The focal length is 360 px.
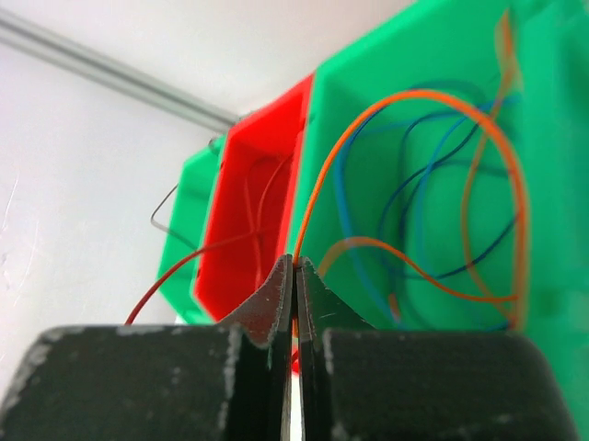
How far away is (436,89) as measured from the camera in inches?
7.20

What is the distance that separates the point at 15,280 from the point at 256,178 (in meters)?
0.37

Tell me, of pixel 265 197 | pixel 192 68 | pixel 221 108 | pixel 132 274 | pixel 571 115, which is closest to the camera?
pixel 571 115

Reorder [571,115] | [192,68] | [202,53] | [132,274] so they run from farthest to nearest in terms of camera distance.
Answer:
1. [132,274]
2. [192,68]
3. [202,53]
4. [571,115]

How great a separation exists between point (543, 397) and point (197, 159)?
38.6cm

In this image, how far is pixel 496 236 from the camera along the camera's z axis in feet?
0.56

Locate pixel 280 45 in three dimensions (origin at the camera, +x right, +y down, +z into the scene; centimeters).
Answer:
(-1.8, -17.8, 35.9)

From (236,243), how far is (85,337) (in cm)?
27.0

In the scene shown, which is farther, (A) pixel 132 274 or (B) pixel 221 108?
(B) pixel 221 108

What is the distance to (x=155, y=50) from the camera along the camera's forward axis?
43.2 cm

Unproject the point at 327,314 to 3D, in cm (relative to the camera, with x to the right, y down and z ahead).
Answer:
(0.7, 2.2, 8.6)

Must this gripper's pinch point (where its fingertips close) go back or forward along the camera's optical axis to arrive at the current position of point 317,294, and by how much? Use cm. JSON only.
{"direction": "back", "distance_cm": 4.9}

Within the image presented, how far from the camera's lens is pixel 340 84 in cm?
20.0

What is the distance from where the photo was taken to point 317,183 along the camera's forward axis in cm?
17.6

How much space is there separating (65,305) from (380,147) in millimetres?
482

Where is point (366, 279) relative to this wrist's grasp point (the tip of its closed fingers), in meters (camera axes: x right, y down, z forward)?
(0.040, 0.016, 0.058)

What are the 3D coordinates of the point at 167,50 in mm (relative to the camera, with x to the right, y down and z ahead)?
(-156, -205, 425)

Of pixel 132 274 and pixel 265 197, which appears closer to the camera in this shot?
pixel 265 197

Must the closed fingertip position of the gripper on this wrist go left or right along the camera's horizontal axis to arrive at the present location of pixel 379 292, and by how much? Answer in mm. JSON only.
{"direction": "right", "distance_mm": 49}

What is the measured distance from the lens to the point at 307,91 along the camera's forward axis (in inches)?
8.31

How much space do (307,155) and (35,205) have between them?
0.44 m

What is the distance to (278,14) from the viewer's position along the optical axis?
0.31 meters

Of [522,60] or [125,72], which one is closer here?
[522,60]

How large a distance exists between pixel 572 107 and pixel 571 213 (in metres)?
0.03

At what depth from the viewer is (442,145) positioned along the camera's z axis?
7.84 inches

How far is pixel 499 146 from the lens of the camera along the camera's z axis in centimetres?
17.3

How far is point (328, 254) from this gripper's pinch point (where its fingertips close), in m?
0.05
